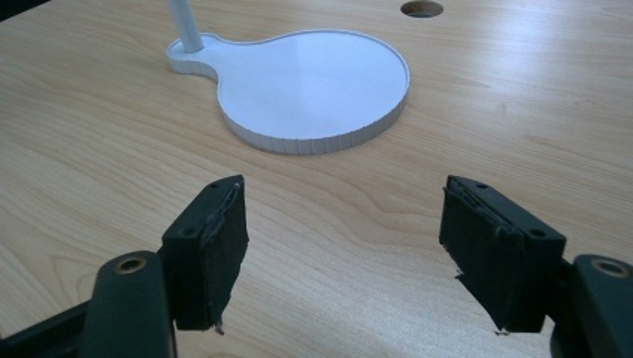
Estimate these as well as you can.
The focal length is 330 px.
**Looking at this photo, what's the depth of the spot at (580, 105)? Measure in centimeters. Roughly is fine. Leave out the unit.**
26

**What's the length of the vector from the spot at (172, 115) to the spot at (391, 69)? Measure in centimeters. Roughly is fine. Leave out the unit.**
20

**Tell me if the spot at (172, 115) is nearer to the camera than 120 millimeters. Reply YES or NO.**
NO

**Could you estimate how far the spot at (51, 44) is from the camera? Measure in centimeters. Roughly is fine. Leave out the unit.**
41

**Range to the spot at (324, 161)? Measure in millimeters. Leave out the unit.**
240

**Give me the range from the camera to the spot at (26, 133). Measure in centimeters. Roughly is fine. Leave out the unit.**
29

